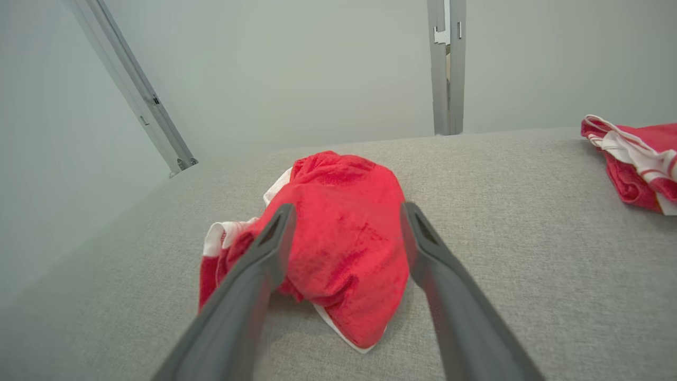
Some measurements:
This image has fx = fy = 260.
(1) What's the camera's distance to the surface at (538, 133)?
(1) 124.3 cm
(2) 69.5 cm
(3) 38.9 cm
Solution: (3)
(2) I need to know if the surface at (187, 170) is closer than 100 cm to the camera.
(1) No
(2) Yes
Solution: (2)
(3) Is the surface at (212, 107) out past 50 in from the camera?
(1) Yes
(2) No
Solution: (2)
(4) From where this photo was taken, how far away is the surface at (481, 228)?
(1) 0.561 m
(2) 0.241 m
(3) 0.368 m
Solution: (2)
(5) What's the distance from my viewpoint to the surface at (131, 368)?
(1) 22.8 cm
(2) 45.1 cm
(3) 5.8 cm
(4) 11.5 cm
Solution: (1)
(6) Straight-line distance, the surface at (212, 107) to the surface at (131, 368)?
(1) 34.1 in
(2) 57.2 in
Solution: (1)
